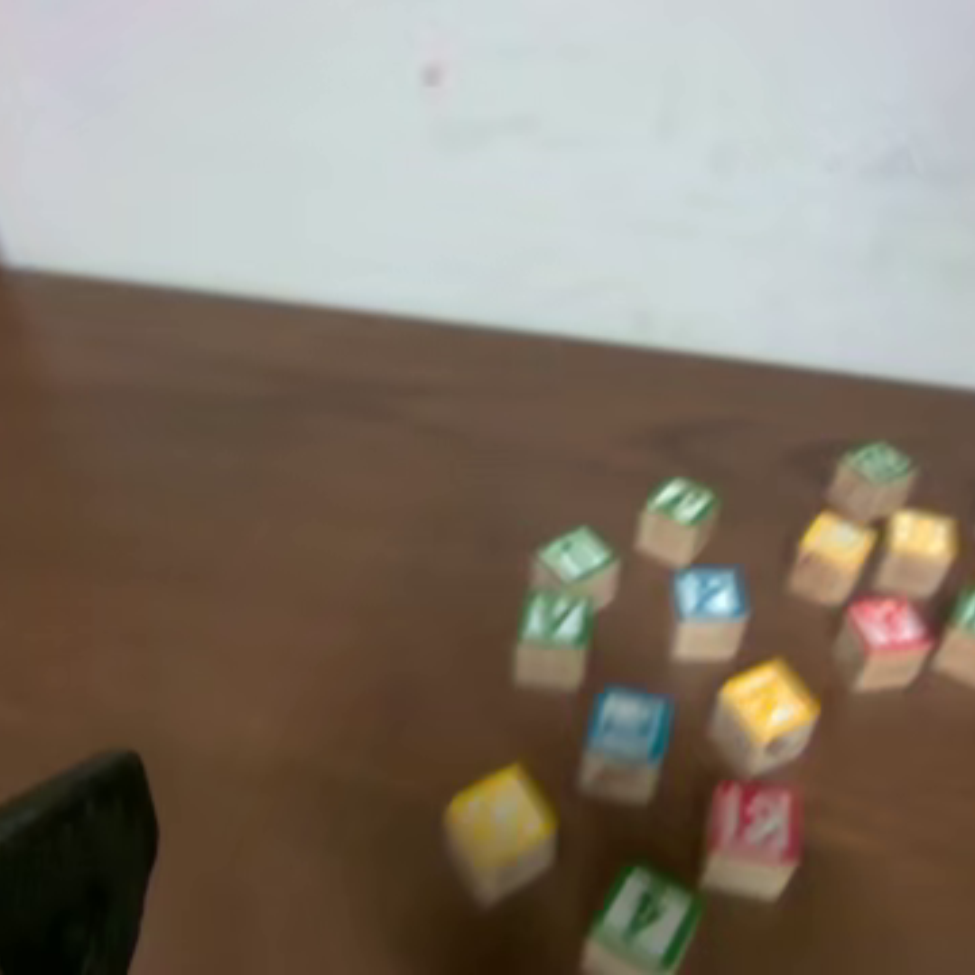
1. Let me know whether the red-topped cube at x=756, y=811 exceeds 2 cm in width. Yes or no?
yes
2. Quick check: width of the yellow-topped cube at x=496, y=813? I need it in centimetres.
3.8 cm
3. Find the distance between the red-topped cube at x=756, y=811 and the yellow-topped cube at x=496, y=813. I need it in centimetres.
9.8 cm
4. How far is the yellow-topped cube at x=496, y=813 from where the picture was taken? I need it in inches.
12.8 in
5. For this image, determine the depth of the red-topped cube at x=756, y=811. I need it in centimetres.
33.1 cm
